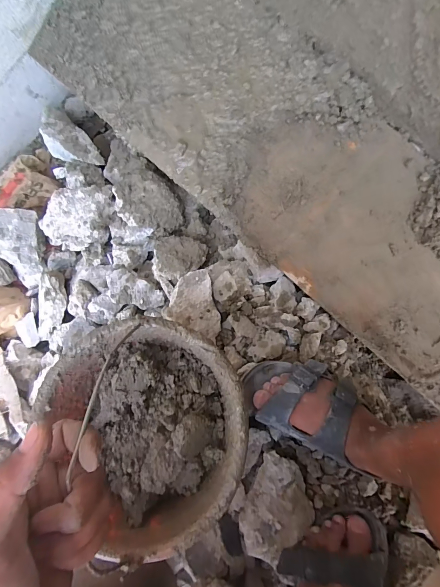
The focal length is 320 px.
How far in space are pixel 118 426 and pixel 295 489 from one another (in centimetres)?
26.2

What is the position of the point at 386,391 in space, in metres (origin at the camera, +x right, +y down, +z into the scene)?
(0.341, 0.201, 0.656)

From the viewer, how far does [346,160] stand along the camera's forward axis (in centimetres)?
56.2

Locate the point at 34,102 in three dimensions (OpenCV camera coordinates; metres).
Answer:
(-0.443, -0.456, 0.765)

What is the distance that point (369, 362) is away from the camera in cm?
67.4

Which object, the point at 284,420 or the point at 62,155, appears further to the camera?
the point at 62,155

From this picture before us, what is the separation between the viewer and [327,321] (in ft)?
1.814

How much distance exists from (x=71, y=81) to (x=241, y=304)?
540mm

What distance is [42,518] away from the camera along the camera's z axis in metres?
0.184

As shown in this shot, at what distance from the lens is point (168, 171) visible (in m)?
0.575

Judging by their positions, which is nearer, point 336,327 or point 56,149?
point 336,327

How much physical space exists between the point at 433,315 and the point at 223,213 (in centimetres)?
39.6

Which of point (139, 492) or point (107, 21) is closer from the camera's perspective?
point (139, 492)

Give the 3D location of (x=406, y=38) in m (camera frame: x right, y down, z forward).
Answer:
(0.249, -0.341, 0.427)

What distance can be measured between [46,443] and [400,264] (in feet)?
1.877

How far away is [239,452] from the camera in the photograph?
13.27 inches

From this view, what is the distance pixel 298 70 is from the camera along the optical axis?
54.5 cm

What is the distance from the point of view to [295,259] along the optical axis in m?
0.551

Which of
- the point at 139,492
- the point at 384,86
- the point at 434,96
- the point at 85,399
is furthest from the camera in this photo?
the point at 384,86

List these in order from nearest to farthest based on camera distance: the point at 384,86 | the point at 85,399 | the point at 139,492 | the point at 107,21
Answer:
the point at 139,492 < the point at 85,399 < the point at 384,86 < the point at 107,21

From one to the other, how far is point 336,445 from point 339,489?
125mm

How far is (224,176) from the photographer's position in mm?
559

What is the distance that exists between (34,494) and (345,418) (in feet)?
1.171
